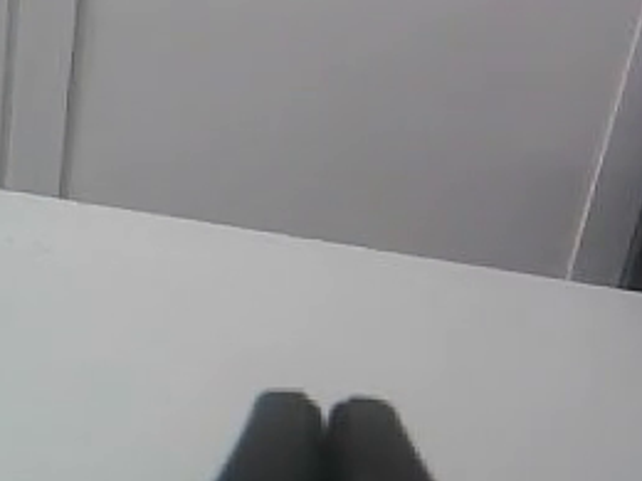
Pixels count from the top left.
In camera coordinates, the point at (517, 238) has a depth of 1.02 meters.
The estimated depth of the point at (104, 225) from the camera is 0.78 meters.
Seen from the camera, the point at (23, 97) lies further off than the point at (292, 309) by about 0.28 meters.
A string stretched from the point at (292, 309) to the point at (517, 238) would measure 0.35 meters.
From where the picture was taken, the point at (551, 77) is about 0.96 meters away.
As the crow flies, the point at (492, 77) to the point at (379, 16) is 0.10 meters.
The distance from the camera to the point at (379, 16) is 0.95 meters.
